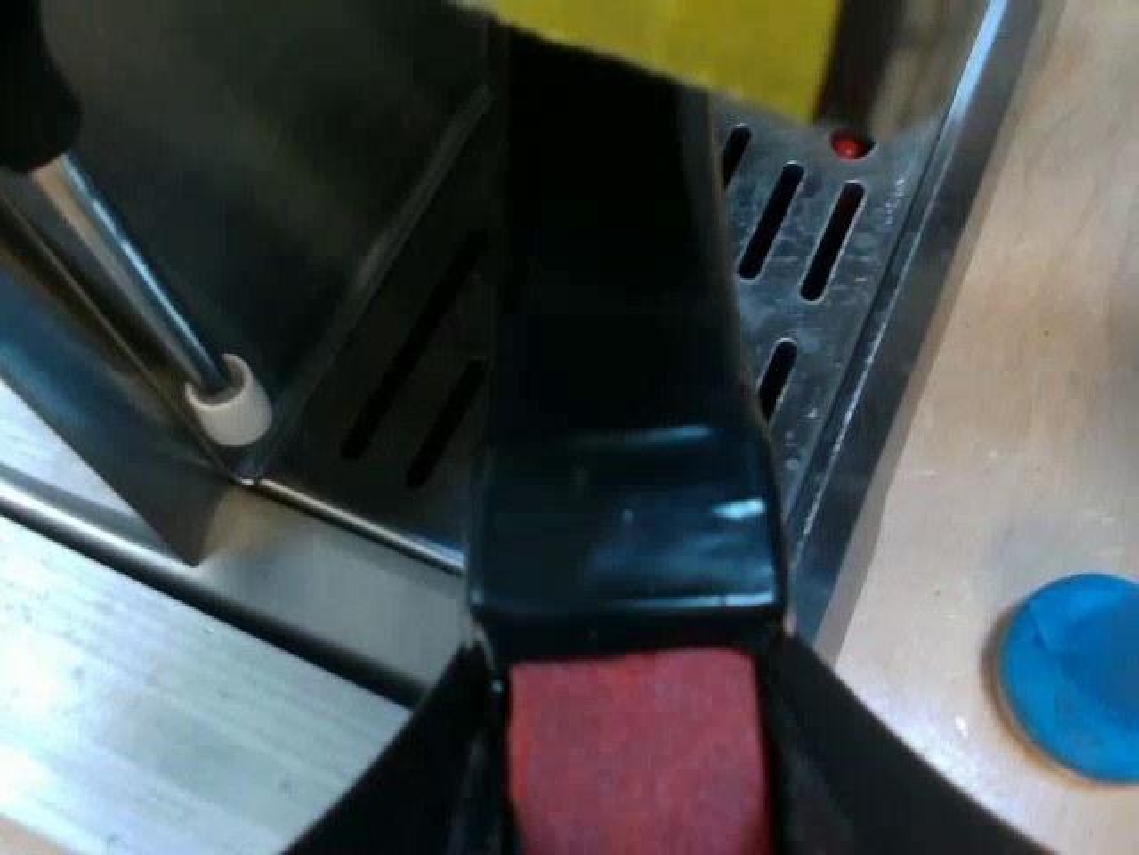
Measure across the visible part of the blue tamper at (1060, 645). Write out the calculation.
Physical size ≈ 4.5 cm
Opposite edges: (1060, 578), (1060, 768)
Apparent size = 768 - 578 = 190 px
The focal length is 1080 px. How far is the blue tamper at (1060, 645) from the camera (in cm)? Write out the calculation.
Distance = focal length × physical size / apparent size = 1080 × 4.5 / 190 = 25.6 cm
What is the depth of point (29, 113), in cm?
12.8
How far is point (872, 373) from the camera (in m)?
0.245
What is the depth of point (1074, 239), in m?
0.328
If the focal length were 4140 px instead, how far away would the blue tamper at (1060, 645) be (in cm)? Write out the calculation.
Distance = focal length × physical size / apparent size = 4140 × 4.5 / 190 = 98.1 cm
